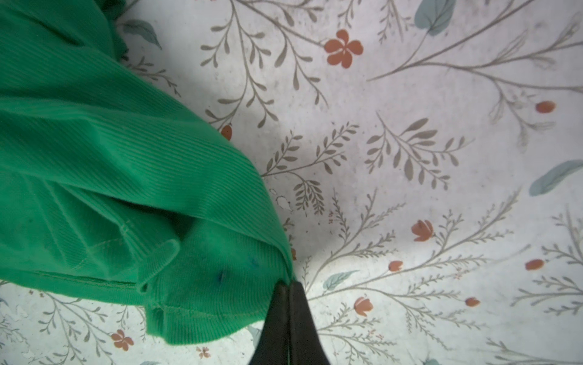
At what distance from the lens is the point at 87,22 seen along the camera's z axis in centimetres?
11.6

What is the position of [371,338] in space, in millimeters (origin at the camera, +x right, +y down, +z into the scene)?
(52, 96, 130)

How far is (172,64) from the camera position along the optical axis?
0.124 metres

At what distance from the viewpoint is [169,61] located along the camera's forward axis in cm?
12.4

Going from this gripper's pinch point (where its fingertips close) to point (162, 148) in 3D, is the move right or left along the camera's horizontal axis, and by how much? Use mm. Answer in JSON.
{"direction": "left", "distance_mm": 60}

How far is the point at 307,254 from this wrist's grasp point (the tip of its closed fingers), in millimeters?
37

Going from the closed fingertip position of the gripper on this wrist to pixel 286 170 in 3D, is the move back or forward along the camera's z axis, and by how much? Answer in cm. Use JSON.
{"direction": "forward", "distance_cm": 2.9}

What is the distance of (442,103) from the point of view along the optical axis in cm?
10.6

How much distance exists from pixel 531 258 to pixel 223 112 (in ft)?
0.621

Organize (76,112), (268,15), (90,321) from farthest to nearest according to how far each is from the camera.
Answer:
(90,321) > (268,15) > (76,112)

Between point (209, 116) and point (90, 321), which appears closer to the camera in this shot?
point (209, 116)

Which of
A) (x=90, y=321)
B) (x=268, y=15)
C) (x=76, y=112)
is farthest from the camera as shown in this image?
(x=90, y=321)

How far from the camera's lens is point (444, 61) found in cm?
10.3

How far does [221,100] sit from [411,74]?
10.6 centimetres

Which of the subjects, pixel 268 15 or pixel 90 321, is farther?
pixel 90 321

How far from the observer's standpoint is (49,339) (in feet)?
0.568

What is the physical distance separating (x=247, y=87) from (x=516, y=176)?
151 millimetres

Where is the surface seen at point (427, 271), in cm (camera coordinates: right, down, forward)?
(8.1, 5.2, 11.9)

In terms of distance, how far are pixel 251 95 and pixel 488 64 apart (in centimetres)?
12.3

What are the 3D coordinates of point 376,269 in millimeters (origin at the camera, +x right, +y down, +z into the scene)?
(53, 52, 124)

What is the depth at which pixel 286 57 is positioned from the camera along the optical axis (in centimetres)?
11.4

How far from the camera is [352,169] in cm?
11.7

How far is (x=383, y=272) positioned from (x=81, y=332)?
0.791 feet

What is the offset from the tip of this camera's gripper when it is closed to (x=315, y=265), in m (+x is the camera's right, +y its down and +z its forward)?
(0.018, 0.001, 0.035)

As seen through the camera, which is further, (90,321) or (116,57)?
(90,321)

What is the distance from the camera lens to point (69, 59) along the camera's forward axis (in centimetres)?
10.5

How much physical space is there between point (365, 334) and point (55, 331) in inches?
9.83
